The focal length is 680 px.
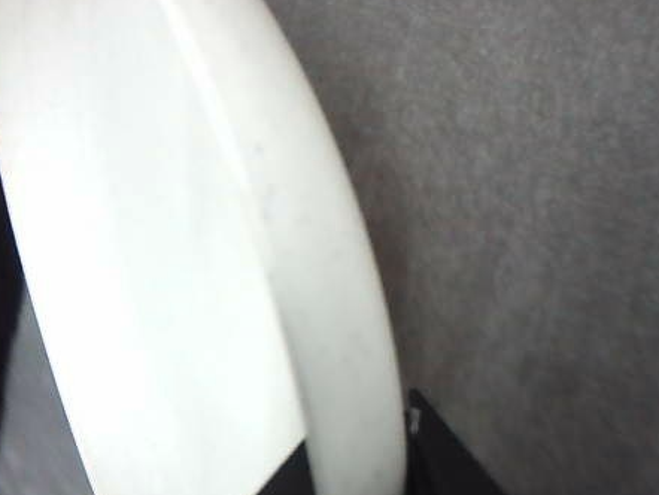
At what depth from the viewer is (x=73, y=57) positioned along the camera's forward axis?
7.72 inches

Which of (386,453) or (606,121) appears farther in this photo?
(606,121)

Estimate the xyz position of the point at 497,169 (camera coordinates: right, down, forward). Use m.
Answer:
(0.042, -0.020, 0.168)

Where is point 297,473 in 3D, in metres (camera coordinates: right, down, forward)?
(-0.004, 0.031, 0.094)

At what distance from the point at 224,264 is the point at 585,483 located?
10.2 centimetres

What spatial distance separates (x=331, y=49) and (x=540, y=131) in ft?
0.237

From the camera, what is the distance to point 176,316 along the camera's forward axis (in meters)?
0.205

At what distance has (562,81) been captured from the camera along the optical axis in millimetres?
159

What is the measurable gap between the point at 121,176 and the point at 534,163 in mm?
120

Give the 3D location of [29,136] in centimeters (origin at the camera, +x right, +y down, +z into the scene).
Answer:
(-9.5, -3.5, 22.5)

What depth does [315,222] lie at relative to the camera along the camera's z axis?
0.076 m

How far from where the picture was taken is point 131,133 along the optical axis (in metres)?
0.194

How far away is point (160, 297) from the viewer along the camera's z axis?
0.689 feet

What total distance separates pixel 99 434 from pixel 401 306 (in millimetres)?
116

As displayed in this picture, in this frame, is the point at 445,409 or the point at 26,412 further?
the point at 26,412

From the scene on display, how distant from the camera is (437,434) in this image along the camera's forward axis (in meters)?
0.105

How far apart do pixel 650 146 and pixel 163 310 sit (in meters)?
0.144

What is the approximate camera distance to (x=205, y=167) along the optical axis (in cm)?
17.0

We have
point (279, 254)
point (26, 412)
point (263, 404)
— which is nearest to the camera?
point (279, 254)

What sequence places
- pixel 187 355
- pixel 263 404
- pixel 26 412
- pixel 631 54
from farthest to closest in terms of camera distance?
pixel 26 412 > pixel 187 355 > pixel 263 404 > pixel 631 54

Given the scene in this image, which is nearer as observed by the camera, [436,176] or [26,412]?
[436,176]

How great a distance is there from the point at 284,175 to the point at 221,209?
0.321 feet

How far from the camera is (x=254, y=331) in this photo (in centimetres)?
17.2
